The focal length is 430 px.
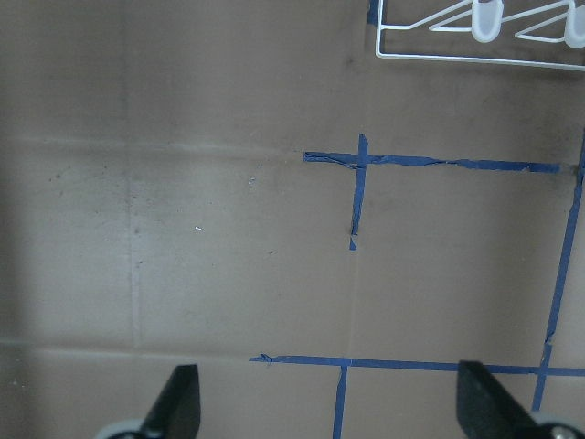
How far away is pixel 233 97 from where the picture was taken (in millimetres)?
447

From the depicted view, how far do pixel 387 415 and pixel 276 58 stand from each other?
0.438 metres

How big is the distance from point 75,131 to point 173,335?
25.3cm

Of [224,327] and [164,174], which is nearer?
[164,174]

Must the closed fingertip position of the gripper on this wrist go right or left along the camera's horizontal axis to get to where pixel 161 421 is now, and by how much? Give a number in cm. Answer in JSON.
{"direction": "left", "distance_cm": 4.7}

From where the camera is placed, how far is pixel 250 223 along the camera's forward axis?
18.68 inches

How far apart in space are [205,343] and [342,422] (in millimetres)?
196

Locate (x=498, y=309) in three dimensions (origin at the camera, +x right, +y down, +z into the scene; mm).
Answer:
(238, 105, 495)

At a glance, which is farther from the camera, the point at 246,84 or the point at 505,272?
the point at 505,272

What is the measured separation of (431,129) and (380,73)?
0.263 feet

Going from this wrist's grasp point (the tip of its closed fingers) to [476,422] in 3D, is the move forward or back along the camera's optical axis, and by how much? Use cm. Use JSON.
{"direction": "back", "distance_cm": 3.1}

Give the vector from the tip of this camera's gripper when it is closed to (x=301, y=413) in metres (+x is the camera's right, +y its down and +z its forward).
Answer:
(-0.003, 0.182, 0.364)

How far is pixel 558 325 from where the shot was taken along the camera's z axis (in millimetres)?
499

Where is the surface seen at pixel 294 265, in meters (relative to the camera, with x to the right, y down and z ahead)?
(0.000, 0.053, 0.485)

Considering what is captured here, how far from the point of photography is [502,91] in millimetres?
444

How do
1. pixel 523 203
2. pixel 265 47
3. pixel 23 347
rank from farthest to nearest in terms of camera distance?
pixel 23 347 → pixel 523 203 → pixel 265 47

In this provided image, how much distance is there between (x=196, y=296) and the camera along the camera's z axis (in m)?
0.493

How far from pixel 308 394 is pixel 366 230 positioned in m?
0.216

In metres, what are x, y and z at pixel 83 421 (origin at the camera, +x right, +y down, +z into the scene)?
(-0.263, 0.252, 0.528)

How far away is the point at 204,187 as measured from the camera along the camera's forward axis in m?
0.466

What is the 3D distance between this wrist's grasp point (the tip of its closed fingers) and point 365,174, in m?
0.328

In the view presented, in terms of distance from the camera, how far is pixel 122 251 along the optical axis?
18.95 inches

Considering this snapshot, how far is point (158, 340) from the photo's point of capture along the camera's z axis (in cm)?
50.4

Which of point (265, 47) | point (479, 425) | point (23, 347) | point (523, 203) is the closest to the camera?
point (479, 425)

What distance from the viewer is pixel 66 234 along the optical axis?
478 millimetres

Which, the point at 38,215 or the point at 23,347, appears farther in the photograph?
the point at 23,347

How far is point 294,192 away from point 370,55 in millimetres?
162
